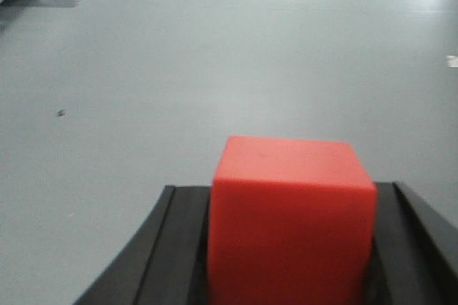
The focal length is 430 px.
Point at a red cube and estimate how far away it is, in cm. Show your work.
Position in the image: (293, 205)
Edge pixels: (209, 227), (372, 236)
Apparent span = sqrt((372 - 209)^2 + (236 - 227)^2) = 163 px
Actual span ≈ 3.8 cm
Distance = focal length * actual span / apparent span = 430 * 3.8 / 163 = 10.0 cm
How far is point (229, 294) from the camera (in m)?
0.10
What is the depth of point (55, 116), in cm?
156.4
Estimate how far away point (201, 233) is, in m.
0.10
